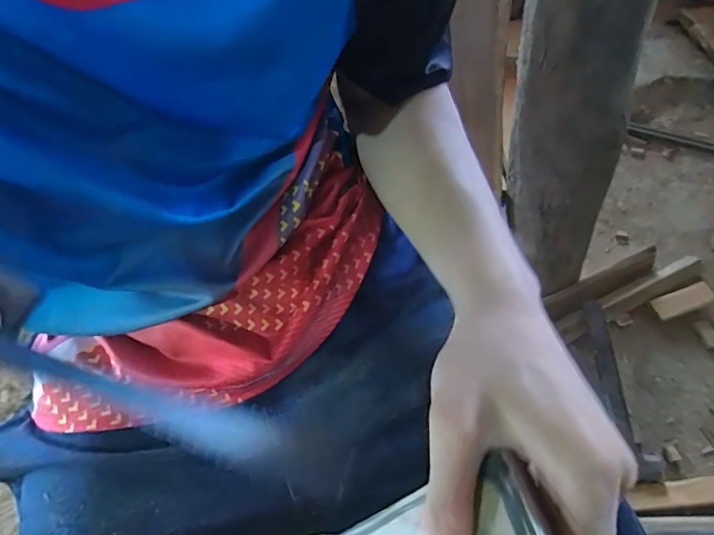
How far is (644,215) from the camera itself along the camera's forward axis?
3.820ft

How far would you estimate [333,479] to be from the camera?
13.38 inches

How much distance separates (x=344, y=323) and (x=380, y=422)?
0.07 m

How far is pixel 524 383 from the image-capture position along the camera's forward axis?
199 millimetres

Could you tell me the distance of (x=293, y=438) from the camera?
1.143ft

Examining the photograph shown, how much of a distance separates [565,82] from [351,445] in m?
0.69

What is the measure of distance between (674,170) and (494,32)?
0.83 metres

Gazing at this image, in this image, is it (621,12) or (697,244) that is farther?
(697,244)

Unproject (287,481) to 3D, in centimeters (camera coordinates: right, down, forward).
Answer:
(-4.9, 14.9, 34.1)

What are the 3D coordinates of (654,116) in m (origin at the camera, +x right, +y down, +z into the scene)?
(0.883, -0.452, 1.318)

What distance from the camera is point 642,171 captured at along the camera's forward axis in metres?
1.25

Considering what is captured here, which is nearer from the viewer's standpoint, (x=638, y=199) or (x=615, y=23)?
(x=615, y=23)

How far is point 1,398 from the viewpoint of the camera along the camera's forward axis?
1222 mm

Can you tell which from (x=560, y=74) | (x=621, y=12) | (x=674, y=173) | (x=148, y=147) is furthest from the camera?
(x=674, y=173)

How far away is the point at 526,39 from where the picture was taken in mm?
704

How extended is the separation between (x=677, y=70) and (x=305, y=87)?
1693 millimetres

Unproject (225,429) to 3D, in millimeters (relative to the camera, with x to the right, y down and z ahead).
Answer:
(-95, 117, 351)

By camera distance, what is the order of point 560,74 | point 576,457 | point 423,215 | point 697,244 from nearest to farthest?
1. point 576,457
2. point 423,215
3. point 560,74
4. point 697,244

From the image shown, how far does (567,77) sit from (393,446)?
68.4 centimetres

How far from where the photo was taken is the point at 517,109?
0.77 meters

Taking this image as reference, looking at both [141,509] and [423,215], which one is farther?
[141,509]

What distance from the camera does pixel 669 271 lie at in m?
1.07

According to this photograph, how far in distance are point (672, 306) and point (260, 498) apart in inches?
40.65
